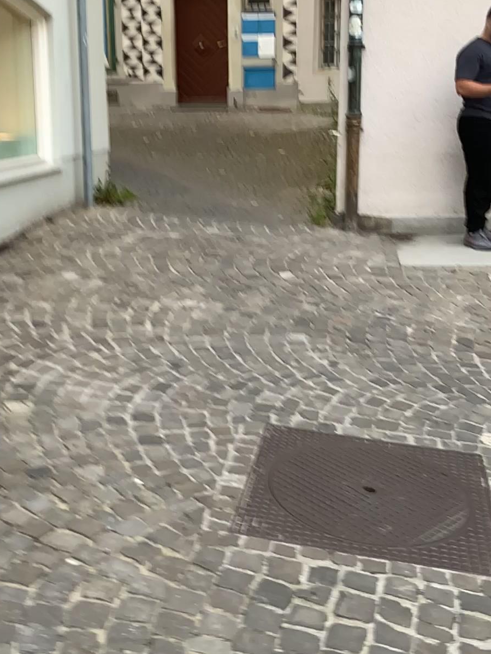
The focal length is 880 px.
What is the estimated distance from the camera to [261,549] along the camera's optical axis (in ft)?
8.73

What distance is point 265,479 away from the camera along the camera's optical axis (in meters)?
3.07

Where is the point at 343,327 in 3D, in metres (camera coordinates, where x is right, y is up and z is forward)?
(0.51, 0.00, 4.62)

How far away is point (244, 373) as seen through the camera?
3.95 m

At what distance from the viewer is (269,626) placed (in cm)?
235

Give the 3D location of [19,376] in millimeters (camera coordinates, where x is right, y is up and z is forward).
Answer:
(-959, -213, 3733)

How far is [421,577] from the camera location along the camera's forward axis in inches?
102

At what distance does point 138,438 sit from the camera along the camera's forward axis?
327 cm

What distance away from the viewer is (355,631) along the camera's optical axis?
237 centimetres

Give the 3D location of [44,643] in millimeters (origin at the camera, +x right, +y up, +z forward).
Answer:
(-490, -765, 2195)

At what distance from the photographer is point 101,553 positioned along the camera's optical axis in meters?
2.57

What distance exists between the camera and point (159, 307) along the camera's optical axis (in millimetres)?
4737
